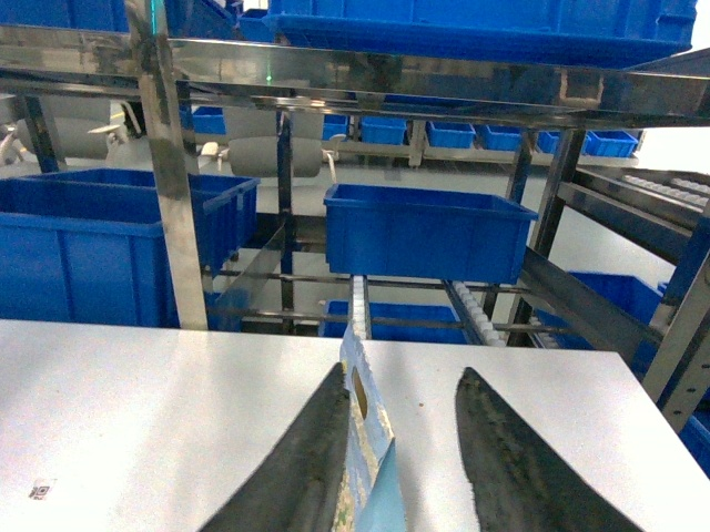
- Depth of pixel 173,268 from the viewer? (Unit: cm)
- around 54.8 cm
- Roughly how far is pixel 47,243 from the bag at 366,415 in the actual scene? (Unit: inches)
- around 21.7 in
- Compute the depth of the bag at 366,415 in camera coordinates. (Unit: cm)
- around 31.4 cm
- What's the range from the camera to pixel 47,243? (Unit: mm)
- around 611 mm
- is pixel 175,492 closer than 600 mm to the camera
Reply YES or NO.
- YES
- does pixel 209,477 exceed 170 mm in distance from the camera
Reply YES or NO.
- YES
